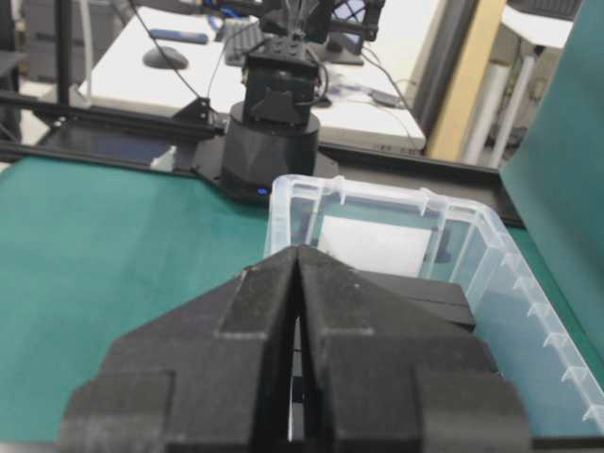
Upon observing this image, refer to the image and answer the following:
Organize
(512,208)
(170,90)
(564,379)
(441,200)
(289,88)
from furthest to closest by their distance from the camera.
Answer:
1. (170,90)
2. (512,208)
3. (289,88)
4. (441,200)
5. (564,379)

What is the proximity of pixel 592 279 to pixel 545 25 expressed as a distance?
1.633 metres

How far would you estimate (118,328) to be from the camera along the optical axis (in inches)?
19.41

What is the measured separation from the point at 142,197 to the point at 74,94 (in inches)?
11.93

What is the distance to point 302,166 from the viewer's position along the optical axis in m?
0.679

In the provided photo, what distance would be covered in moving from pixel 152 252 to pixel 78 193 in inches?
5.24

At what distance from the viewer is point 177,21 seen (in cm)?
147.3

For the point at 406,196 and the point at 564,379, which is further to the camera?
the point at 406,196

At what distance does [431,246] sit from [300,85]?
0.244m

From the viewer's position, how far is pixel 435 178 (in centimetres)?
83.8

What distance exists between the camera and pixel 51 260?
55.3 centimetres

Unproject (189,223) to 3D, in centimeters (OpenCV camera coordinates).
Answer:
(-11.6, -1.3, 65.0)

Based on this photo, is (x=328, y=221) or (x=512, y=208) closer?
(x=328, y=221)

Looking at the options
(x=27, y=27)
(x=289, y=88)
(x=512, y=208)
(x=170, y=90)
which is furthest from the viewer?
(x=27, y=27)

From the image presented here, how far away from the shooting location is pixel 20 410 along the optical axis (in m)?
0.410

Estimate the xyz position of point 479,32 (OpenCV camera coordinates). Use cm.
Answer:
(41.9, -46.8, 141.1)

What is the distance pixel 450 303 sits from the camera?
0.436 metres

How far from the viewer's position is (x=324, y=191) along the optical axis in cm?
46.2

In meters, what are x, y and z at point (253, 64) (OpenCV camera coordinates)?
(-0.046, -0.174, 0.625)

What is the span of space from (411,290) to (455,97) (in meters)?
1.141

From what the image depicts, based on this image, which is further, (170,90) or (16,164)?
(170,90)

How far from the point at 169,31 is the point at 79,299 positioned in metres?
0.968

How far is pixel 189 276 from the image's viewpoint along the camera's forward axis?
57.0 cm
